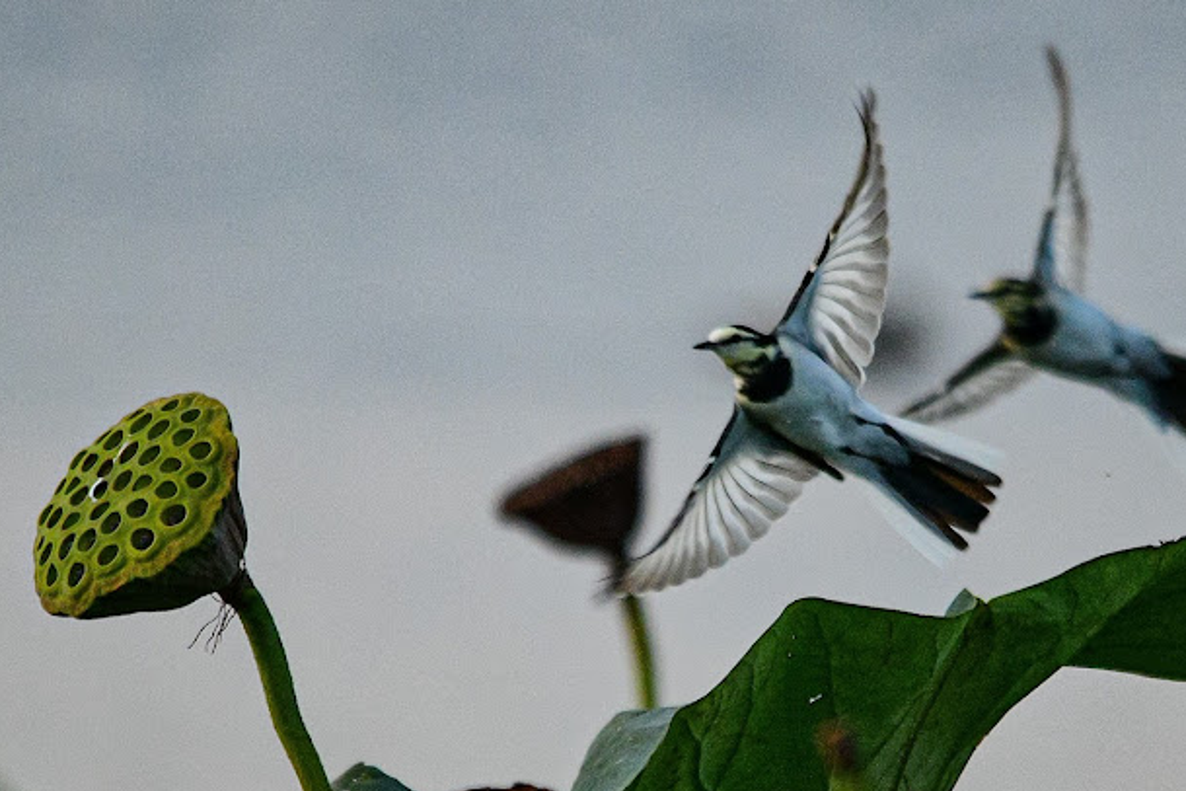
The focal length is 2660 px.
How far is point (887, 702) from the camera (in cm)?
108.2
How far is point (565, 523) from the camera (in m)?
1.555
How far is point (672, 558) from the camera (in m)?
1.276
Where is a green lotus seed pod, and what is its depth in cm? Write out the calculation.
Location: (145, 515)
Edge pixels: (57, 614), (228, 414)
Span in the image = sqrt((228 - 57)^2 + (614 - 414)^2) = 263 px
True span ≈ 9.7 cm
Depth = focal length * true span / span in the image = 2660 * 9.7 / 263 = 98.1 cm
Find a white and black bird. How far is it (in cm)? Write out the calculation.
Location: (818, 412)
Edge pixels: (690, 579), (873, 96)
Span in the image = sqrt((873 - 690)^2 + (579 - 96)^2) = 517 px
True span ≈ 24.5 cm
Depth = focal length * true span / span in the image = 2660 * 24.5 / 517 = 126.1 cm
